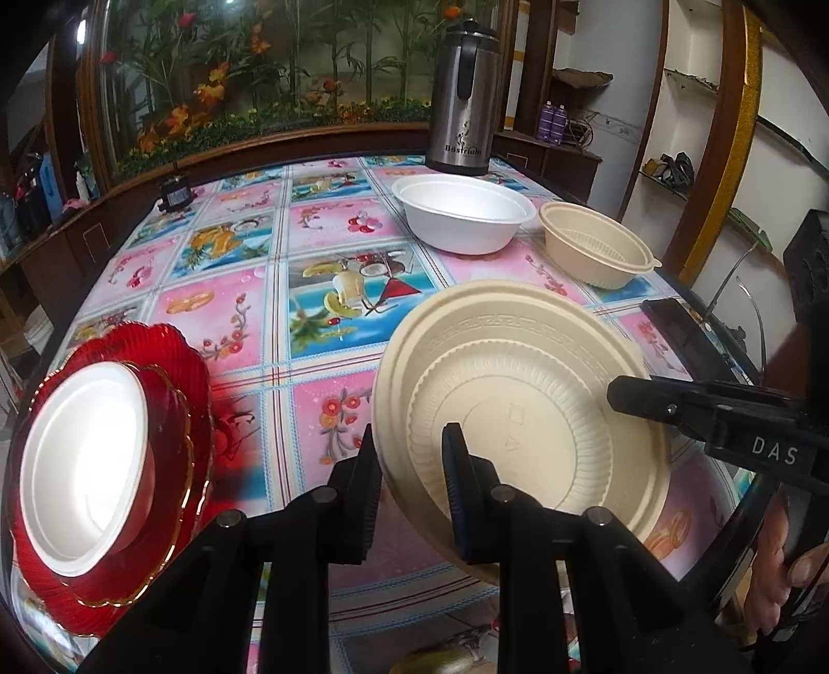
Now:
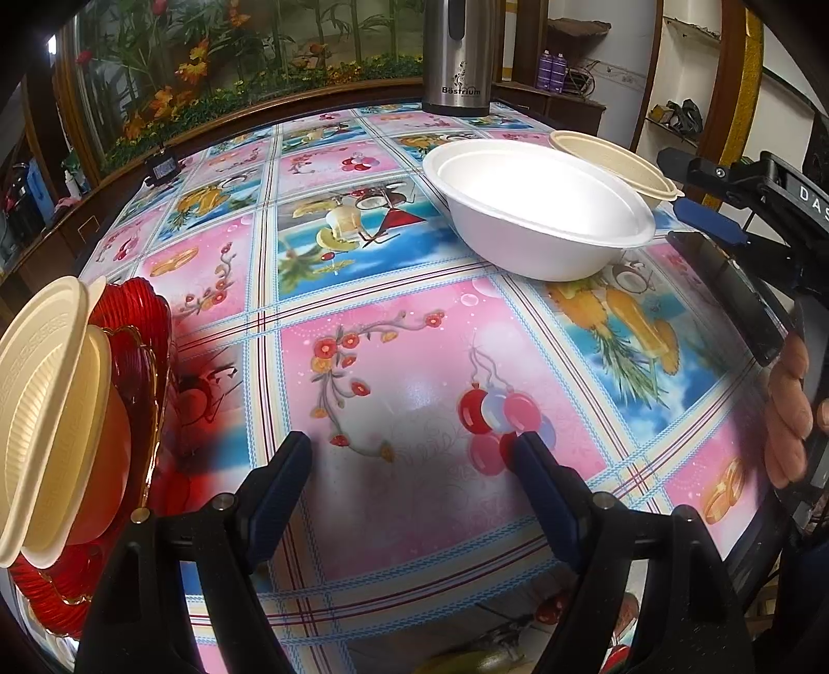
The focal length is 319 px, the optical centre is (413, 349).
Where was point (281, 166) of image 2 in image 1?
[291, 216]
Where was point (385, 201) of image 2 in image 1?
[386, 269]
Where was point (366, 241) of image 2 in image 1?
[367, 310]
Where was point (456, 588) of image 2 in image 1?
[430, 600]
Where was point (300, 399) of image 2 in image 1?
[311, 448]
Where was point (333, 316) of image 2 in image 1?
[339, 378]
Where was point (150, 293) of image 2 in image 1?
[178, 339]
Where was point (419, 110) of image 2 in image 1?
[423, 165]
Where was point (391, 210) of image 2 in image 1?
[391, 279]
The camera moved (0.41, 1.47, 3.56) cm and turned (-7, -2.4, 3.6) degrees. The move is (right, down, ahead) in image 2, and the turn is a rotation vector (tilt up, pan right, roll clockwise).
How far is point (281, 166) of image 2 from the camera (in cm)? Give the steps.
In image 1: (291, 216)
Lens distortion: too large to triangulate
Depth ~ 31.0 cm
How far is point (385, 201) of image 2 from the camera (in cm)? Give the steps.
In image 1: (386, 269)
Lens distortion: too large to triangulate
Depth ~ 23.9 cm
